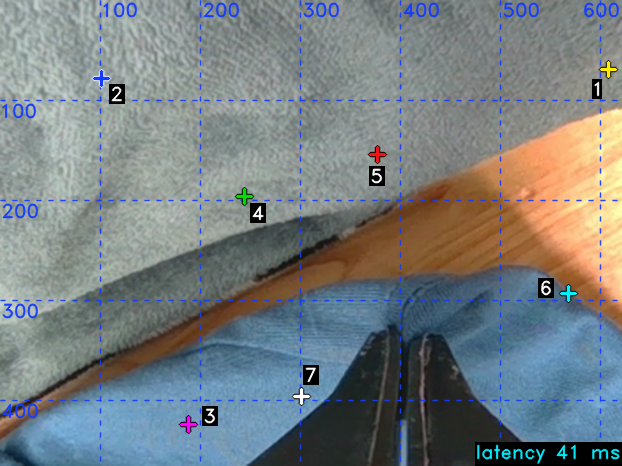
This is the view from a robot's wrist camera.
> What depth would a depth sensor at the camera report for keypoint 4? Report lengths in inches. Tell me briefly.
Judging by eye, keypoint 4 is 6.7 inches from the camera.
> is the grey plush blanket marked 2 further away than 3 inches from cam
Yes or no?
yes
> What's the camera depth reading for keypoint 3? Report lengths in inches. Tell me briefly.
Along the camera's viewing axis, keypoint 3 is 8.5 inches out.
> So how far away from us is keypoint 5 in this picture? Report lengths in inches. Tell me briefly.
The camera sees keypoint 5 at a depth of 6.0 inches.
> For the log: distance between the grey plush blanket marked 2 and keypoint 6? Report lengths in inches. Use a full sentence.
Going straight from the grey plush blanket marked 2 to keypoint 6 covers 4.9 inches.
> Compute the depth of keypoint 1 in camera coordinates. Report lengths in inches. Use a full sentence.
Seen from the camera, keypoint 1 lies at a depth of 5.0 inches.
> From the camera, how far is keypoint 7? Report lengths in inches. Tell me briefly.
Keypoint 7 sits 8.2 inches from the camera.
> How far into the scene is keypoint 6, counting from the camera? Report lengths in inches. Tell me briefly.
The camera depth at keypoint 6 is 7.4 inches.
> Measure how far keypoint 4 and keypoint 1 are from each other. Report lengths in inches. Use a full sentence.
Measured in 3D, the distance from keypoint 4 to keypoint 1 is 3.2 inches.
